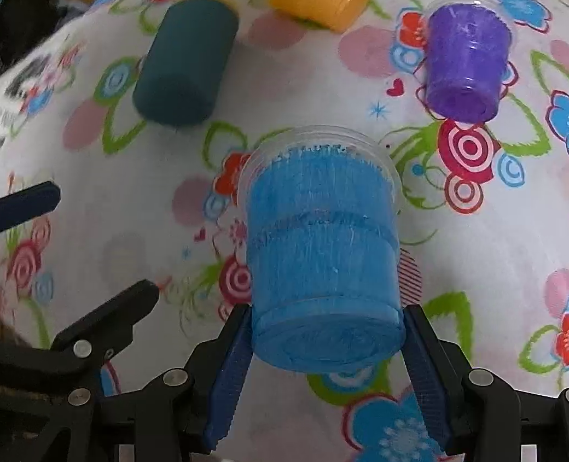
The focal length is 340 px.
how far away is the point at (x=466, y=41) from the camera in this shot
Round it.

17 cm.

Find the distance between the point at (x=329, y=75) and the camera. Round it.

24 cm.

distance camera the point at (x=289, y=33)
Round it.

26 cm.

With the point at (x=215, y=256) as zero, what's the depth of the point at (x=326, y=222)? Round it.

-11 cm.

